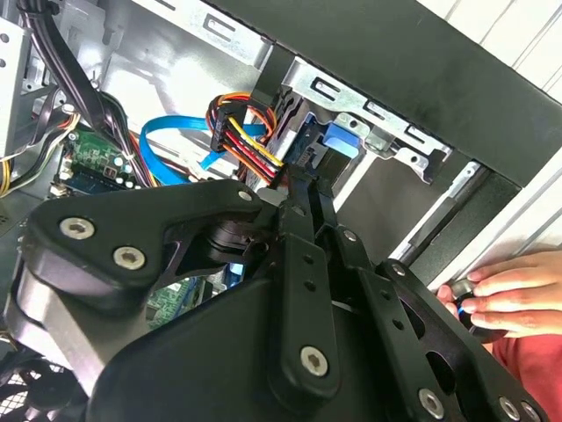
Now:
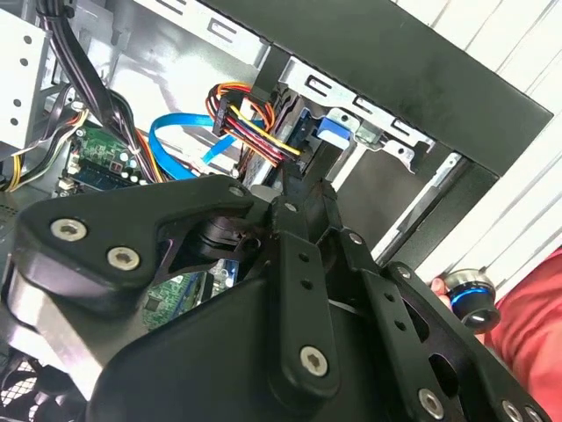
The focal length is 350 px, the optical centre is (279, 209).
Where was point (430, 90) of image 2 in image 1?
[449, 93]
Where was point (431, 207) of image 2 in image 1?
[447, 219]
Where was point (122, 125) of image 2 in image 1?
[115, 129]
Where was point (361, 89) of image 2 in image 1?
[372, 92]
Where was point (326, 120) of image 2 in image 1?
[333, 126]
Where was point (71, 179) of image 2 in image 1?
[63, 185]
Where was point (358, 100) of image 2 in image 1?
[369, 105]
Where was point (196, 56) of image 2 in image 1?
[194, 57]
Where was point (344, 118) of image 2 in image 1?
[353, 123]
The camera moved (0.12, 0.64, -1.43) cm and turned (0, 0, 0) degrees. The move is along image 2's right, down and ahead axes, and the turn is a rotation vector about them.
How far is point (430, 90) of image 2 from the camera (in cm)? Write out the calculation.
Match in image 1: (449, 93)
Lens distortion: small
Corrected for the turn = (449, 93) rotated by (0, 0, 0) degrees = (449, 93)
Parallax in x = 449 - 430 = 19 px
Pixels from centre = 449 - 279 = 170 px
Depth = (focal length · move right - pixels from centre · move ahead) / parallax = (350 · 0.12 - 170 · (-1.43)) / 19 = (42 - (-243.1)) / 19 = 285.1 / 19 = 15.0 cm
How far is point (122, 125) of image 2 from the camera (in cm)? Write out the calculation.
Match in image 1: (115, 129)
Lens distortion: small
Corrected for the turn = (115, 129) rotated by (0, 0, 0) degrees = (115, 129)
Parallax in x = 115 - 122 = -7 px, too small to triangulate
Estimated depth ≈ 25.4 cm
